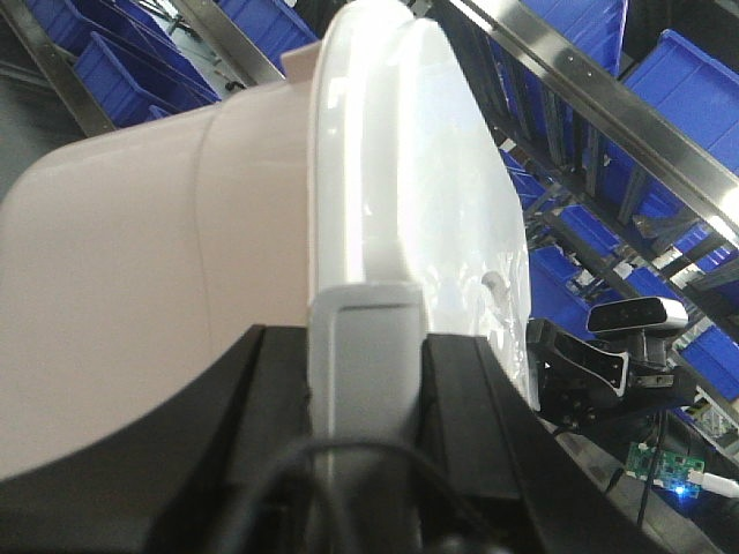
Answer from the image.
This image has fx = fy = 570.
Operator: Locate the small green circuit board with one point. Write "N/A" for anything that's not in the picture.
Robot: (670, 468)
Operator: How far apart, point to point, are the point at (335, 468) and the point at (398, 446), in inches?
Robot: 0.5
